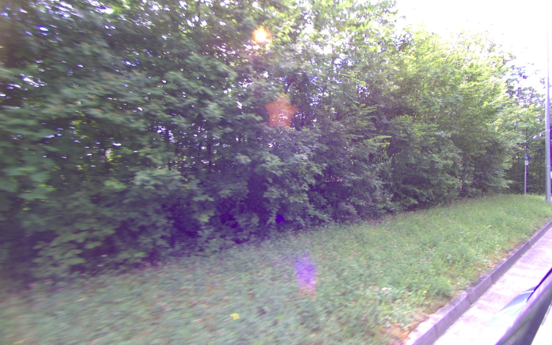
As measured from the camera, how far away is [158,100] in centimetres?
352

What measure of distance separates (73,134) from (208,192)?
74.1 inches

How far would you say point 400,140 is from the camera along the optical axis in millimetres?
8473

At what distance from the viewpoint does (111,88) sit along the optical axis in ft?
10.2

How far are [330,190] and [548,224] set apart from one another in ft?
19.6

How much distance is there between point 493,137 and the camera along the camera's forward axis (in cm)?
1318

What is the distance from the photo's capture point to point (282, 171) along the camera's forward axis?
5129mm

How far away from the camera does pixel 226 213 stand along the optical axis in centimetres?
671

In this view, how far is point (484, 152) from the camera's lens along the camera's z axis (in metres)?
12.6

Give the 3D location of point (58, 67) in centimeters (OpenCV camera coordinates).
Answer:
(-216, -100, 285)

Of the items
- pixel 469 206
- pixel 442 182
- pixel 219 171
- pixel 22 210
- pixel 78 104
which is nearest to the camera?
pixel 78 104

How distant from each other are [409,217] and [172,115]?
19.8 ft

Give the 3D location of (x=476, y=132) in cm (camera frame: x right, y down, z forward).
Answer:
(945, -183, 1399)

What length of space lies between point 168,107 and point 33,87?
1.32 m

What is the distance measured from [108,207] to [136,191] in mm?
348

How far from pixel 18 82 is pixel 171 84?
56.3 inches

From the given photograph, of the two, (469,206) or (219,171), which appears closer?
(219,171)

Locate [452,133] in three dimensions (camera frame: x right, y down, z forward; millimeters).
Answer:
(6503, -1396, 10949)

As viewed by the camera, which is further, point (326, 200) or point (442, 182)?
point (442, 182)

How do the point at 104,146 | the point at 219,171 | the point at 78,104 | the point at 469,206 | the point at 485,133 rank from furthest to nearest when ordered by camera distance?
the point at 485,133, the point at 469,206, the point at 219,171, the point at 104,146, the point at 78,104

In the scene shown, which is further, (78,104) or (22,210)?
(22,210)

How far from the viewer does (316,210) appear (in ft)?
22.6

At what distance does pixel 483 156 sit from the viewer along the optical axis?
42.8 feet
